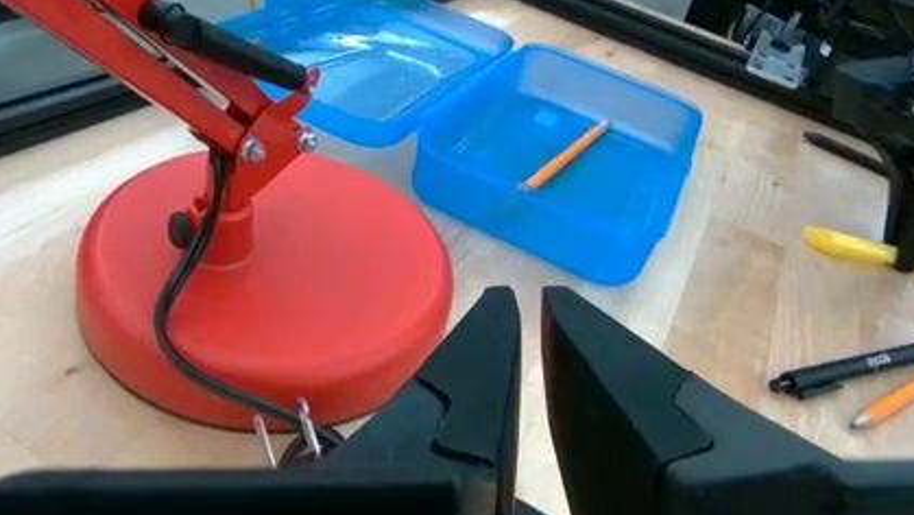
Query: If a plan requires the orange pencil near (910,393) to be left of the gripper in the camera view, is that requirement met?
Result: no
Query: Which vertical rule-of-thirds line is the black pen near (808,382) farther from: right or left?
Result: left
Query: To move the black pen near (808,382) away from the middle of the image, do I slide it right or left?
Result: right
